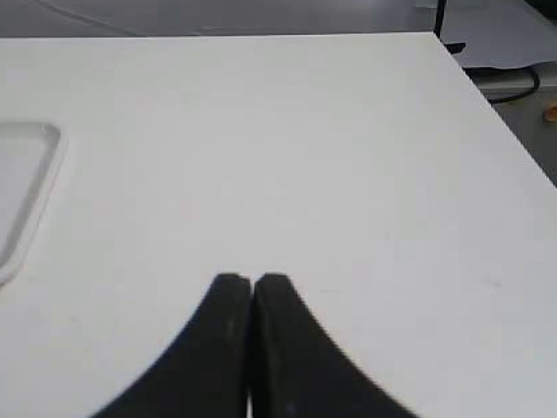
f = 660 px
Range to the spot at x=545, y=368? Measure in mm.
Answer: About 360 mm.
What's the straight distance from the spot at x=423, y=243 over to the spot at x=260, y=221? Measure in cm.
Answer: About 10.6 cm.
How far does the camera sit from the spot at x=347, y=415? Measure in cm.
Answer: About 7.2 cm.
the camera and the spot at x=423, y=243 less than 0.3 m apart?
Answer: Nope.
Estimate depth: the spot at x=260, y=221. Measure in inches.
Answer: About 17.5 in.
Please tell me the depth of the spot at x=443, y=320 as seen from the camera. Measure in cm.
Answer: About 38.3 cm.
